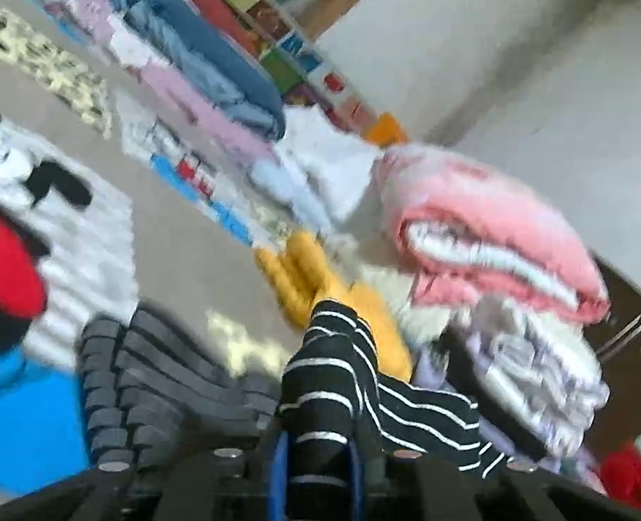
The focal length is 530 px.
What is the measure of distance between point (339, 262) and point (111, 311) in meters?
0.931

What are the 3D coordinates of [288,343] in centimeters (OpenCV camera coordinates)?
(-3.2, 8.3, 52.6)

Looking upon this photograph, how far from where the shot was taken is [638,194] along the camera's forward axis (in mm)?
1485

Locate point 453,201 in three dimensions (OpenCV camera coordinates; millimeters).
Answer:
(286, -132, 1113)

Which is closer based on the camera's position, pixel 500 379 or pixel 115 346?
pixel 115 346

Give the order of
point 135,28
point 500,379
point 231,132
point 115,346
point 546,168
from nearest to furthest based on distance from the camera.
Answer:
point 115,346
point 500,379
point 135,28
point 231,132
point 546,168

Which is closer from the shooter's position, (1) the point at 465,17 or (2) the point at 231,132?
(2) the point at 231,132

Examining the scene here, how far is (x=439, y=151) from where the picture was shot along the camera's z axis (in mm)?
1378

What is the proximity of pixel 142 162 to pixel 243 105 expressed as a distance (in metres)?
0.748

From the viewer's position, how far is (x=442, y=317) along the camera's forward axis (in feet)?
3.459

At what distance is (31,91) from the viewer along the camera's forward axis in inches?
19.06

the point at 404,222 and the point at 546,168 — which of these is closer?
the point at 404,222

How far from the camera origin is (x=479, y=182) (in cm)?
120.2

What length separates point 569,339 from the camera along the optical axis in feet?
3.553

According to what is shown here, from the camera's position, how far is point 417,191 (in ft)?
3.721

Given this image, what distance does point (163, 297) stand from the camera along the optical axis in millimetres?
377

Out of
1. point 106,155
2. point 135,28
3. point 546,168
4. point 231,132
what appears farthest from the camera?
point 546,168

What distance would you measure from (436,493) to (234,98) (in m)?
1.300

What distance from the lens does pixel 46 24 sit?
78.9 cm

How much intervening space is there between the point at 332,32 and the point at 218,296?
153.9 cm

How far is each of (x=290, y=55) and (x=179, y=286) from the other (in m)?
1.484

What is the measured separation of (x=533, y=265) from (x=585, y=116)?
0.995 m

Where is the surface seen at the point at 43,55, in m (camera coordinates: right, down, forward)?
(-0.386, -0.297, 0.628)
